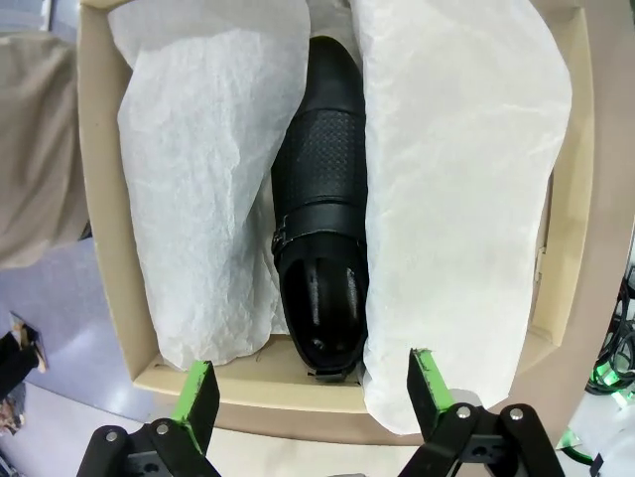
<question>Give the depth of the spot at pixel [485, 231] relative to the camera. In mm, please. Leave out the unit.</question>
<answer>181</answer>
<question>Checking: how far is the black shoe near [319, 198] from my camera right now in mm? Leave out the unit.</question>
<answer>210</answer>
<question>Please give distance of the spot at pixel [314, 153] from the spot at pixel [485, 231]. In mm, please. Leave out the unit.</question>
<answer>107</answer>
<question>Could you estimate how far the spot at pixel [314, 153] is from the camera in mm? Leave out the unit.</question>
<answer>208</answer>
<question>Distance of the spot at pixel [151, 74] from the lens in mm? Leave out the unit.</question>
<answer>217</answer>
<question>Tell me the distance between the camera and the spot at pixel [261, 43]. In mm, please. Leave out the unit.</question>
<answer>195</answer>
<question>Distance from camera to the spot at pixel [170, 371]: does it exceed 200 millimetres? Return a boolean.</question>
<answer>True</answer>
<question>How much is the distance from the spot at pixel [170, 371] to the black shoe near [319, 198] in mm? Leave out the unit.</question>
<answer>213</answer>
